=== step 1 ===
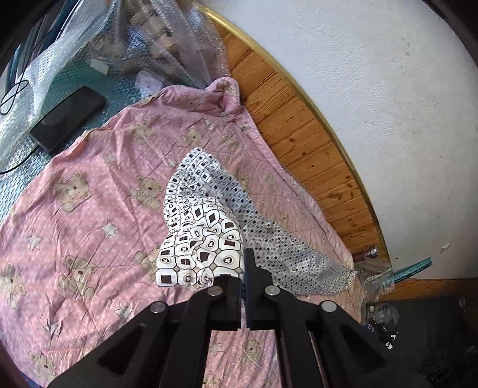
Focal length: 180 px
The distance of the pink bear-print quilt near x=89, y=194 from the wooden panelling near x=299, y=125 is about 0.552 metres.
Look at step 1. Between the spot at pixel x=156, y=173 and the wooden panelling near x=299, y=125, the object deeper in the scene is the wooden panelling near x=299, y=125.
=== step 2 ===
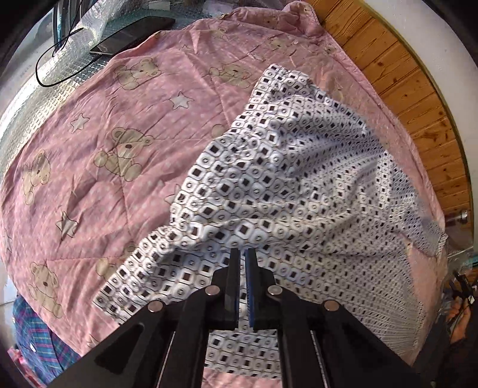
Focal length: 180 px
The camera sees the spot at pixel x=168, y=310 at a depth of 0.067 metres.
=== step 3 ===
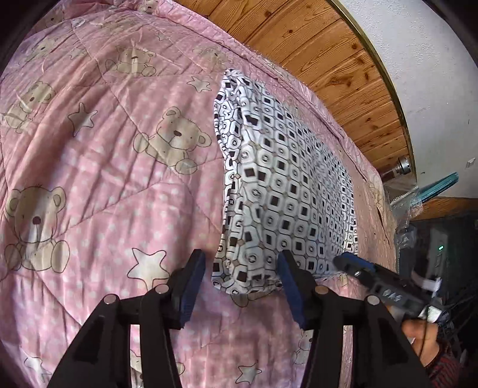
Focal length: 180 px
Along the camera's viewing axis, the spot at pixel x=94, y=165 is 0.096 metres out.
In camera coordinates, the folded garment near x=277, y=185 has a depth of 0.141 metres.
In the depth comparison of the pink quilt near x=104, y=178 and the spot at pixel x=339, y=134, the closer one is the pink quilt near x=104, y=178.
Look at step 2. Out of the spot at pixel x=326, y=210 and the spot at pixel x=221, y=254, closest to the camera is the spot at pixel x=221, y=254.
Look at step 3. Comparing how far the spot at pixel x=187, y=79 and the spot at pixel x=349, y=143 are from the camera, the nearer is the spot at pixel x=187, y=79.
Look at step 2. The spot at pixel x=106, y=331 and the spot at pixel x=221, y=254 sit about 0.147 metres from each other.
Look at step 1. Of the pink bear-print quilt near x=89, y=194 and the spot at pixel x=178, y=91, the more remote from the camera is the spot at pixel x=178, y=91.
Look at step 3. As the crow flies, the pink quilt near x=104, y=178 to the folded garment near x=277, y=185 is 0.128 metres.
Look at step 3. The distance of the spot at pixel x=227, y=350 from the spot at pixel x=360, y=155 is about 0.589 metres.
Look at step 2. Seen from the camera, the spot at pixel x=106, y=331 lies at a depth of 0.110 metres.
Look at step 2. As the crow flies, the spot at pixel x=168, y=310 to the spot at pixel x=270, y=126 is 0.178 metres.
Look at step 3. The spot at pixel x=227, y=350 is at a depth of 0.114 metres.
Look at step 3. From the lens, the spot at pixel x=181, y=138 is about 0.144 metres away.
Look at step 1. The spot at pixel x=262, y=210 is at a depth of 0.470 metres.
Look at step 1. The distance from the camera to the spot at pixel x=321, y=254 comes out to 0.620 metres.
